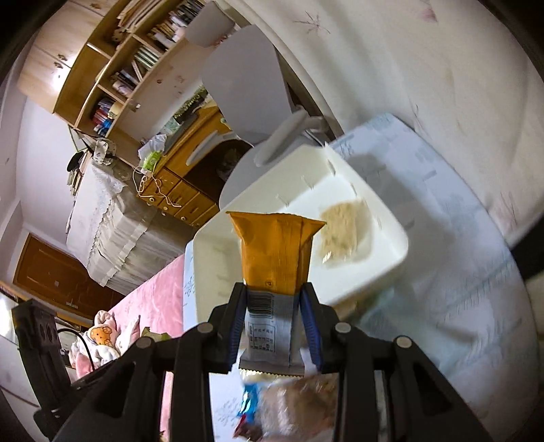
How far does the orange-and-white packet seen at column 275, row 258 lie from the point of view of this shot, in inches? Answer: Somewhere near 4.5 in.
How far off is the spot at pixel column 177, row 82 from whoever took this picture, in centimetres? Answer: The spot at pixel column 177, row 82 sits about 113.4 cm away.
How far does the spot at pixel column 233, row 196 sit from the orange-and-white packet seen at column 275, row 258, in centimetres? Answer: It comes to 85.8 cm.
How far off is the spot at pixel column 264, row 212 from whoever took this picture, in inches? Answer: About 16.9 in from the camera.
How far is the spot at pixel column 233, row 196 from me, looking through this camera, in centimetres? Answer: 93.4 cm or so.
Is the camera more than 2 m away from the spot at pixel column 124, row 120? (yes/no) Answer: No.
